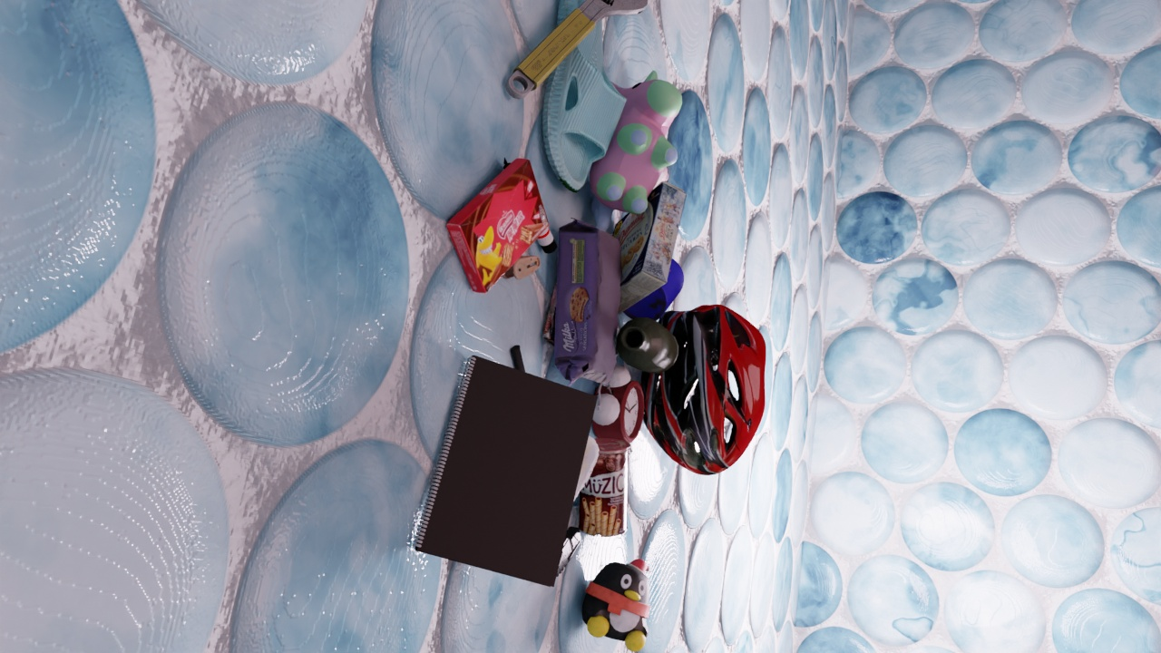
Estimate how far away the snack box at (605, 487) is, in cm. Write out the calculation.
Opposite edges: (602, 449), (602, 536)
Physical size: about 12.0 cm
Size in the image = 536 - 449 = 87 px
Focal length: about 830 px
Depth = focal length * physical size / size in the image = 830 * 12.0 / 87 = 114.5 cm
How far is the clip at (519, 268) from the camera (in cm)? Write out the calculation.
Opposite edges: (503, 276), (540, 258)
Physical size: about 4.7 cm
Size in the image = sqrt((540 - 503)^2 + (276 - 258)^2) = 41 px
Depth = focal length * physical size / size in the image = 830 * 4.7 / 41 = 95.1 cm
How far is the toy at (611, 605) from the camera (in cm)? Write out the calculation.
Opposite edges: (636, 559), (636, 651)
Physical size: about 13.1 cm
Size in the image = 651 - 559 = 92 px
Depth = focal length * physical size / size in the image = 830 * 13.1 / 92 = 118.2 cm
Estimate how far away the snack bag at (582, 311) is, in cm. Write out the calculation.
Opposite edges: (579, 221), (573, 382)
Physical size: about 20.4 cm
Size in the image = sqrt((579 - 573)^2 + (382 - 221)^2) = 161 px
Depth = focal length * physical size / size in the image = 830 * 20.4 / 161 = 105.2 cm
